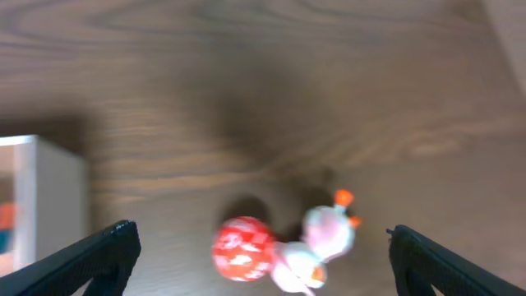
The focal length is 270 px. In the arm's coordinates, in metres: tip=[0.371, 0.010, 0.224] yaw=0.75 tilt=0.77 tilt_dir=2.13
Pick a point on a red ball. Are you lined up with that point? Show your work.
Red ball: pixel (243, 248)
Going straight down, the gripper lands at: (228, 238)
Gap right in the image: about 0.014 m
Gap up in the image: about -0.009 m
Image right, in the arm's axes = (cos(yaw), sin(yaw)) = (cos(0.75), sin(0.75)) = (0.732, 0.682)
Image up, in the arm's axes = (-sin(yaw), cos(yaw)) = (-0.682, 0.732)
Move = gap right * image right + gap up * image up = 0.014 * (0.732, 0.682) + (-0.009) * (-0.682, 0.732) = (0.016, 0.003) m
Target = tip + move = (0.371, 0.010) + (0.016, 0.003) = (0.387, 0.013) m
Distance to move = sqrt(0.016^2 + 0.003^2) = 0.016 m
Lined up (within 0.02 m)? 0.016 < 0.02, so yes
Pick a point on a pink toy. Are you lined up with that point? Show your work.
Pink toy: pixel (316, 246)
Going straight down, the gripper lands at: (228, 238)
Gap right in the image: about 0.096 m
Gap up in the image: about -0.009 m
Image right, in the arm's axes = (cos(yaw), sin(yaw)) = (cos(0.75), sin(0.75)) = (0.732, 0.682)
Image up, in the arm's axes = (-sin(yaw), cos(yaw)) = (-0.682, 0.732)
Move = gap right * image right + gap up * image up = 0.096 * (0.732, 0.682) + (-0.009) * (-0.682, 0.732) = (0.076, 0.059) m
Target = tip + move = (0.371, 0.010) + (0.076, 0.059) = (0.447, 0.069) m
Distance to move = sqrt(0.076^2 + 0.059^2) = 0.096 m
Lined up (within 0.02 m)? 0.096 >= 0.02, so no
